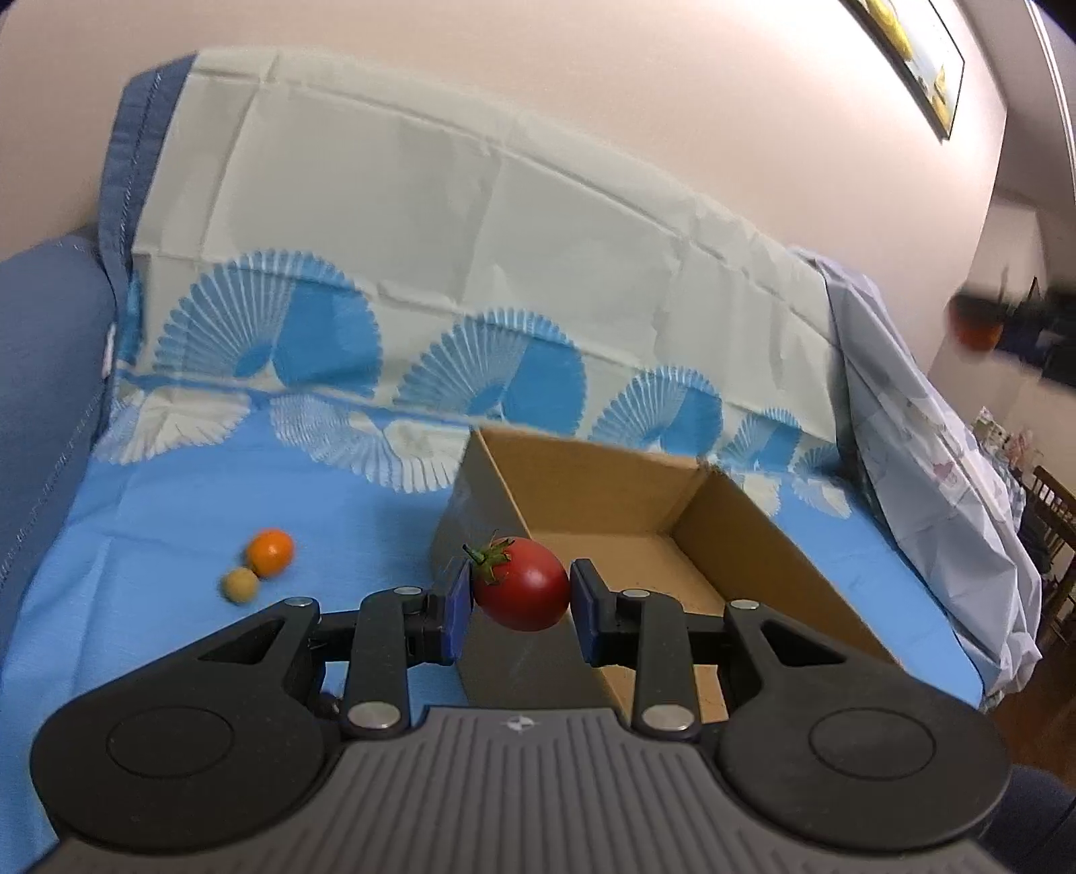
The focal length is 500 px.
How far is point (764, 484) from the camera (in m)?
0.90
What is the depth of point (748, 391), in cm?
87.5
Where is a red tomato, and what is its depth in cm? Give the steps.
Location: (523, 584)
Endpoints: (511, 537), (529, 631)
Apparent size = sqrt((529 - 511)**2 + (631 - 537)**2) = 96 px
True size ~ 3.0 cm
Distance = focal length * true size / apparent size = 500 * 3.0 / 96 = 15.6 cm
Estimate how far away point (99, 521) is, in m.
0.30
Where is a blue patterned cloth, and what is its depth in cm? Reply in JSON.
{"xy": [202, 497], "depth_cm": 37.9}
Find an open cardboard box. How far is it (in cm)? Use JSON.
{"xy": [673, 531], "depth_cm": 56.4}
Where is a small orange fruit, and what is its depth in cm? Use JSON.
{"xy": [269, 551], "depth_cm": 34.1}
